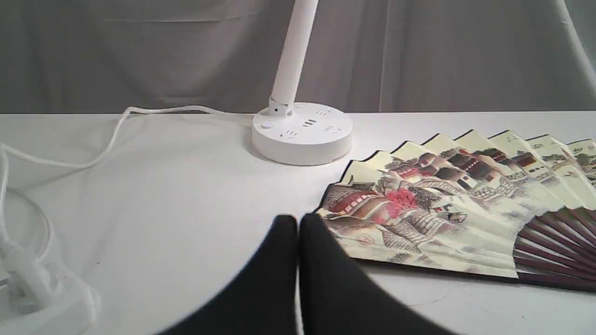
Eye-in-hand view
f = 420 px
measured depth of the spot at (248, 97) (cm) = 131
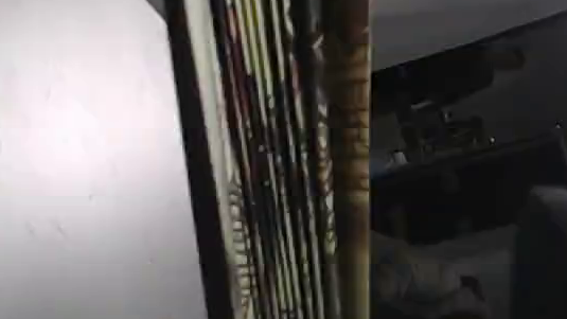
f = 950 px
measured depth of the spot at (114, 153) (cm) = 50
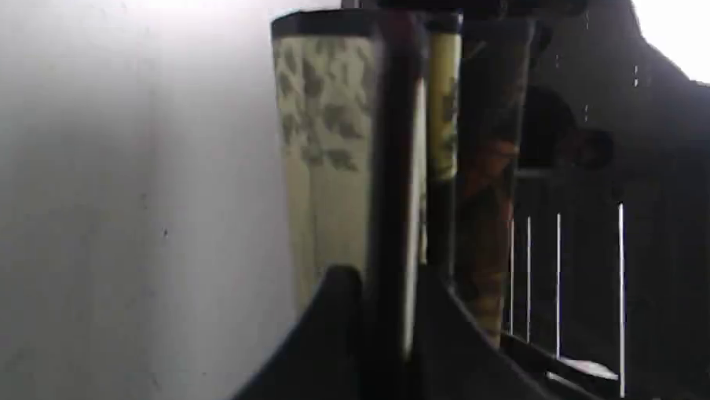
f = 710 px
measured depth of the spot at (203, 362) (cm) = 31
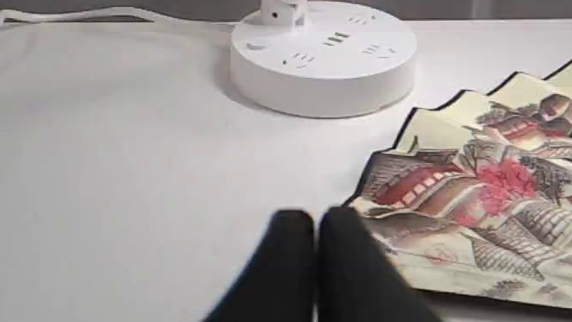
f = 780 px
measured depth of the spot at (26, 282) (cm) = 41
